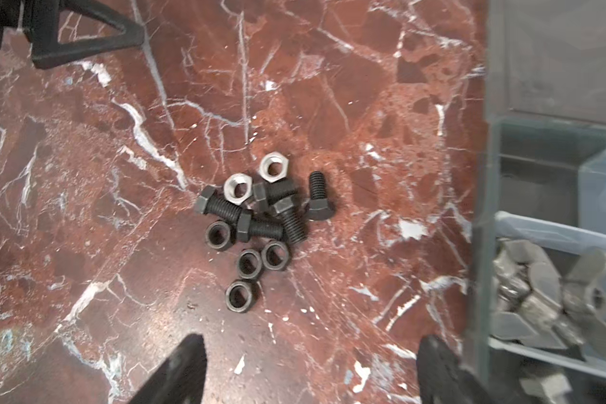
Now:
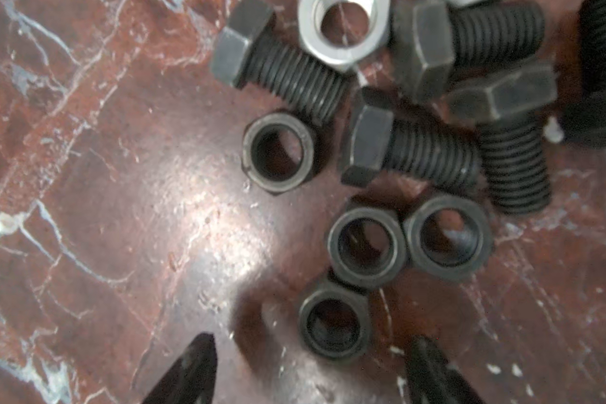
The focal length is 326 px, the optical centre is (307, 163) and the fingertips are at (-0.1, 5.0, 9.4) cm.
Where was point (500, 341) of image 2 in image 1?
[304, 298]
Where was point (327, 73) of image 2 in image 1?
[234, 206]
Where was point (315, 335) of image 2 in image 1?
[232, 302]
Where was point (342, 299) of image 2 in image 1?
[241, 284]
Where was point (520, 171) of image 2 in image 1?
[292, 228]
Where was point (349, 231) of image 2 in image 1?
[243, 259]
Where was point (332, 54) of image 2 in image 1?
[235, 200]
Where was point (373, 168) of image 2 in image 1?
[245, 234]
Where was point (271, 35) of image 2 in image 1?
[215, 196]
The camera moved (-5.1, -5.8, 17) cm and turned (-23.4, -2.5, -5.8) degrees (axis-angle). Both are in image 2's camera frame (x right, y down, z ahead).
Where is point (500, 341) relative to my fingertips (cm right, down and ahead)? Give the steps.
Match in image 1: (304, 298)
Lens distortion: small
With the camera's turn undone = (304, 298) rotated by (23.4, 2.5, 5.8) degrees = (312, 158)
Parallax in x = 312 - 500 = -188 px
Pixels from centre = 312 - 307 = 5 px
Depth = (focal length * move right - pixels from centre * move ahead) / parallax = (326 * (-5.1) - 5 * 17) / (-188) = (-1662.6 - 85) / (-188) = -1747.6 / (-188) = 9.3 cm
Right of the camera ≈ 5.5 cm
Down from the camera ≈ 4.8 cm
Offset = (right, down, depth) - fingertips = (5.5, 4.8, 9.3) - (-0.1, 5.0, 9.4) = (5.6, -0.2, -0.1) cm
Between the fingers? no
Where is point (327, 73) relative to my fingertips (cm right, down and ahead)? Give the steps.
Match in image 1: (234, 206)
Lens distortion: small
With the camera's turn undone = (234, 206) rotated by (23.4, 2.5, 5.8) degrees = (250, 63)
Parallax in x = 250 - 327 = -77 px
Pixels from centre = 250 - 307 = -57 px
Depth = (focal length * move right - pixels from centre * move ahead) / parallax = (326 * (-5.1) - (-57) * 17) / (-77) = (-1662.6 - (-969)) / (-77) = -693.6 / (-77) = 9.0 cm
Right of the camera ≈ 0.6 cm
Down from the camera ≈ -2.3 cm
Offset = (right, down, depth) - fingertips = (0.6, -2.3, 9.0) - (-0.1, 5.0, 9.4) = (0.7, -7.3, -0.4) cm
Between the fingers? no
